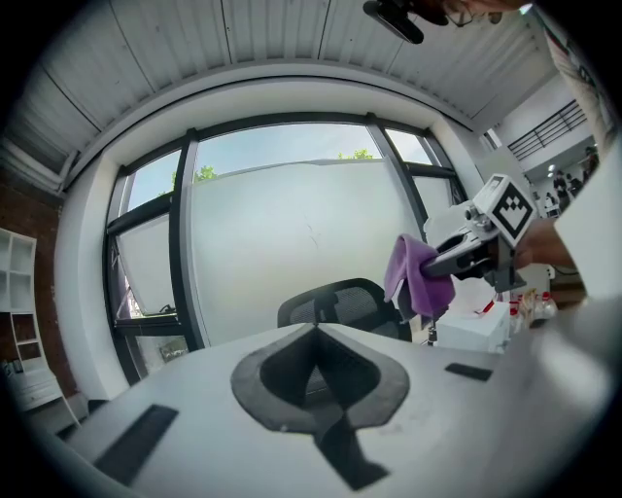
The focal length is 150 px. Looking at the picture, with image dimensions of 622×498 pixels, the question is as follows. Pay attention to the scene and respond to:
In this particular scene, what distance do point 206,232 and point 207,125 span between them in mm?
974

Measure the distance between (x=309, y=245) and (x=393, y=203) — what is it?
72.7 centimetres

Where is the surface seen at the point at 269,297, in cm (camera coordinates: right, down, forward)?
(-24.7, 29.2, 82.4)

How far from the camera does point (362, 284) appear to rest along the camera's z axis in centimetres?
41.8

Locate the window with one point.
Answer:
(291, 225)

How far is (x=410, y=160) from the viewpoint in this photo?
1209 millimetres

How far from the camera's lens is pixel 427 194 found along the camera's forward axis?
1114mm

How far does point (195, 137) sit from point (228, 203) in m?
0.789

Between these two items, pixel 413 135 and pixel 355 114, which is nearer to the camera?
pixel 355 114

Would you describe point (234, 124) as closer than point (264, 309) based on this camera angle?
No

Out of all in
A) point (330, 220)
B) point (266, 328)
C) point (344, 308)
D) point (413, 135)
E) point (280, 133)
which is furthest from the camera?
point (413, 135)

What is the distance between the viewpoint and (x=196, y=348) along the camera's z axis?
2.003 ft

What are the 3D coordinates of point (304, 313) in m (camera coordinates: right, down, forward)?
(-0.018, 0.174, 0.368)

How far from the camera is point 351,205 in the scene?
0.970m

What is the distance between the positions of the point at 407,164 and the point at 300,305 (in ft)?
4.419

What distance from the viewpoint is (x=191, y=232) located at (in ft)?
2.676

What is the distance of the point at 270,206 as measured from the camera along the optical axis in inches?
35.45

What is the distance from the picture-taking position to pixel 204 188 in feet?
2.830
